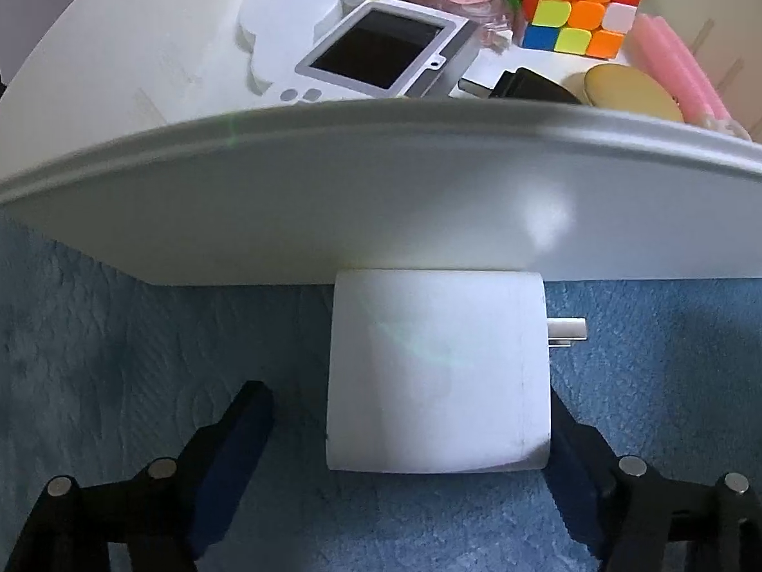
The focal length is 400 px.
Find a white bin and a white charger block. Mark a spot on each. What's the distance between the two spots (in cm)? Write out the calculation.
White bin: at (125, 141), depth: about 4.9 cm
White charger block: at (440, 359), depth: about 9.5 cm
Offset in the image plane: about 6.8 cm
Depth offset = 9.5 - 4.9 = 4.6 cm
Total distance = sqrt(offset in the image plane^2 + depth offset^2) = sqrt(6.8^2 + 4.6^2) = 8.2 cm
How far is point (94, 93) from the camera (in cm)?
10.1
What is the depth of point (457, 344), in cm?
9.6
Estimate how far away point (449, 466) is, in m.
0.087
